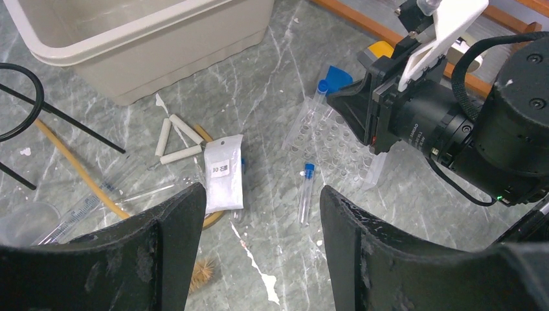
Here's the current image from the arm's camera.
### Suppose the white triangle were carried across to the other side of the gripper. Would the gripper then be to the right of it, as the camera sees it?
no

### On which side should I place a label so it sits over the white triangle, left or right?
left

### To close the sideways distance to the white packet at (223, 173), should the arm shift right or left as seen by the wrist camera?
left

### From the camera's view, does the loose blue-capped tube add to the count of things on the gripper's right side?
yes

